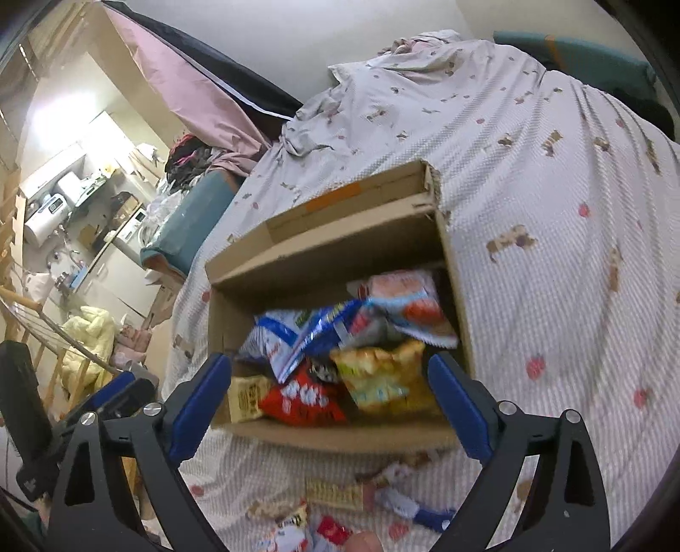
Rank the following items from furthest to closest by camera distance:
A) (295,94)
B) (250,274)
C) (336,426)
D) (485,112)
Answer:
(295,94), (485,112), (250,274), (336,426)

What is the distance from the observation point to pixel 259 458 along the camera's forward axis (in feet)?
0.914

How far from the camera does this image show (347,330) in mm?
241

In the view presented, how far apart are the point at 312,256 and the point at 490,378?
0.718 ft

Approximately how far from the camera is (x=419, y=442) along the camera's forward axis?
15.7cm

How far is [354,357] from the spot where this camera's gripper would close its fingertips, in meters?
0.110

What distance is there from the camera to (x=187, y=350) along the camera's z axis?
0.501m

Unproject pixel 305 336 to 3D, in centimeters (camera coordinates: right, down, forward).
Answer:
(-2.2, 5.1, 24.3)

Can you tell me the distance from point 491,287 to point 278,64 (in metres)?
1.533

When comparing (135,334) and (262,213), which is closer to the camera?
(262,213)

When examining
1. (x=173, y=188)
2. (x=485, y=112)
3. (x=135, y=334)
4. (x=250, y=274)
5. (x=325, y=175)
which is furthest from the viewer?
(x=135, y=334)

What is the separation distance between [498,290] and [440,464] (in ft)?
0.656

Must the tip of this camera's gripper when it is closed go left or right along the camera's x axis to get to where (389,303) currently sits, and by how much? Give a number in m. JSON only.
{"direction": "right", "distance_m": 0.051}

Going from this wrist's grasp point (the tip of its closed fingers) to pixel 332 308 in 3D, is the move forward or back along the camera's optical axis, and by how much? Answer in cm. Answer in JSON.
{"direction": "forward", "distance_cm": 12.4}

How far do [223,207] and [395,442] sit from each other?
30.91 inches

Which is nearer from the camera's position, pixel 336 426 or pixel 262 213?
pixel 336 426

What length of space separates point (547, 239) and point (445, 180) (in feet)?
0.728

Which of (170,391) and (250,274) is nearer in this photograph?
(250,274)

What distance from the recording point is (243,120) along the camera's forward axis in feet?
3.214

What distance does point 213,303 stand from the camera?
310 millimetres

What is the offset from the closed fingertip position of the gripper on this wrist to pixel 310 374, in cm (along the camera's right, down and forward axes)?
(-2.1, 6.1, 13.7)

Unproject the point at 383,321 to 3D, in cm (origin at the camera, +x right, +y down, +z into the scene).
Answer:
(4.9, 3.5, 23.2)

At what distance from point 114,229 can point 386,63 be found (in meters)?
2.834

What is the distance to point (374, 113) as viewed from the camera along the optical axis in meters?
0.773

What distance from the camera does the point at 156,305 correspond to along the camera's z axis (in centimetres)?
224.5

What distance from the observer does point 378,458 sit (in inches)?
8.65

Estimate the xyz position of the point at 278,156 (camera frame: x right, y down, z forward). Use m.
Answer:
(-0.196, -0.484, 0.912)
